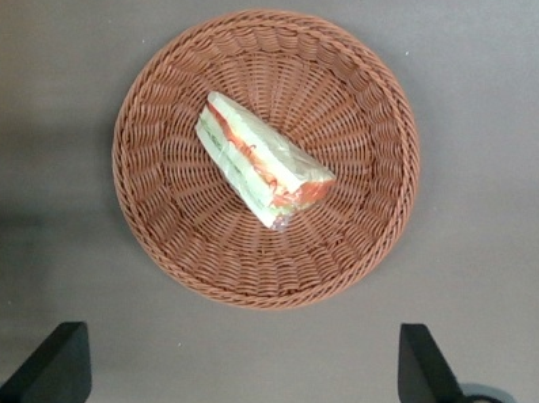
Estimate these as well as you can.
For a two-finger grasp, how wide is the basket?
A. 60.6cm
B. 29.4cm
B

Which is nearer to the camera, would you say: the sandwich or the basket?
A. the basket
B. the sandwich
B

